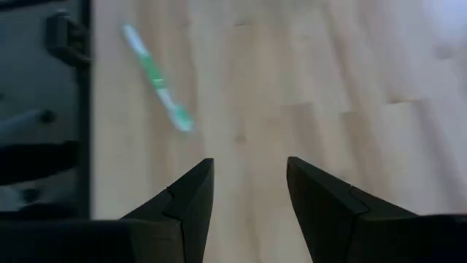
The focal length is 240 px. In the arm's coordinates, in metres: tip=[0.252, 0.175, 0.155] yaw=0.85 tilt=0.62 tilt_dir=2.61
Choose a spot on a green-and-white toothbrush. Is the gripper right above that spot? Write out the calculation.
Green-and-white toothbrush: at (157, 88)
Where the gripper would land: (260, 182)
Gap right in the image ≈ -0.127 m
Gap up in the image ≈ 0.116 m
Image right, in the arm's axes = (cos(yaw), sin(yaw)) = (cos(0.85), sin(0.85)) = (0.660, 0.751)
Image up, in the arm's axes = (-sin(yaw), cos(yaw)) = (-0.751, 0.660)
Move = gap right × image right + gap up × image up = -0.127 × (0.660, 0.751) + 0.116 × (-0.751, 0.660) = (-0.171, -0.019) m
Goal = tip + move = (0.252, 0.175) + (-0.171, -0.019) = (0.081, 0.156) m
Distance to move = √((-0.171)² + (-0.019)²) = 0.172 m
Lined up (within 0.02 m)? 0.172 ≥ 0.02, so no
